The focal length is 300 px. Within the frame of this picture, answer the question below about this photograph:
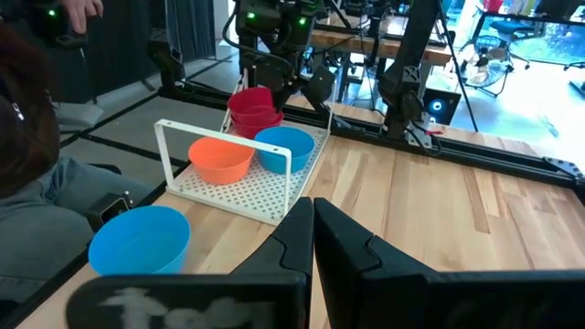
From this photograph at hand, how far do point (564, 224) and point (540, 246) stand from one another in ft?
0.309

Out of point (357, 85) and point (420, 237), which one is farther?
point (357, 85)

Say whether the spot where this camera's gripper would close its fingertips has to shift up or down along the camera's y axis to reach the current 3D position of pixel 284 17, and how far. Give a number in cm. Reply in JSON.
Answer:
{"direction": "up", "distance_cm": 25.9}

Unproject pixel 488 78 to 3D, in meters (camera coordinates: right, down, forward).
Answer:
(2.416, -1.033, 3.605)

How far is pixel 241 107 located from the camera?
2.182 ft

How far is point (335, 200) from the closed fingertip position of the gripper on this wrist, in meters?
0.428

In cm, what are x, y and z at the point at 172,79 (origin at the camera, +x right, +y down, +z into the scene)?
(-31.4, -22.1, 78.6)

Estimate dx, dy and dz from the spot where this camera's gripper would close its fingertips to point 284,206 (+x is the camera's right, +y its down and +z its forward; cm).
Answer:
(-2.0, 4.9, 34.6)

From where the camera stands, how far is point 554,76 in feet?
13.755

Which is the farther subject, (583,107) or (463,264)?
(583,107)

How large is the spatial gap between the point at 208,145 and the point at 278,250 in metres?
0.524

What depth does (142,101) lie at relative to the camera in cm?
279.4

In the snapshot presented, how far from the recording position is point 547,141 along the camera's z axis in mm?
2630

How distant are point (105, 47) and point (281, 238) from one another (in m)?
3.231

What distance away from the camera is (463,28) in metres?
3.881

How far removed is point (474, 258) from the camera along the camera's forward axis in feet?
1.453

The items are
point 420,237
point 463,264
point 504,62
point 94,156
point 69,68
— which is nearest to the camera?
point 463,264

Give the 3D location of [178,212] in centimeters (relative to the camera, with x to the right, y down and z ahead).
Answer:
(-15.6, 6.9, 41.5)

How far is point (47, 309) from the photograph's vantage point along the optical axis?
1.122 ft

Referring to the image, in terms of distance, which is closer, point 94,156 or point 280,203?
point 280,203

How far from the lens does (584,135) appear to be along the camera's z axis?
274.8cm

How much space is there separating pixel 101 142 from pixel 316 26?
1.744 metres

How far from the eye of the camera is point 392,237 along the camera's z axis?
0.467m

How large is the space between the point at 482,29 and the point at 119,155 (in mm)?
4399

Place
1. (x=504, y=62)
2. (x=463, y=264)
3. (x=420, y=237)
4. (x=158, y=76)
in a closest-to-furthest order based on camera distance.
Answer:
(x=463, y=264)
(x=420, y=237)
(x=158, y=76)
(x=504, y=62)

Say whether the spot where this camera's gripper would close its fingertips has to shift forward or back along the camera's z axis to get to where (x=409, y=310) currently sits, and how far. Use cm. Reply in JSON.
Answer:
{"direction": "back", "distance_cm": 6.6}

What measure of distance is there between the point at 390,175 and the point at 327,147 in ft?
0.499
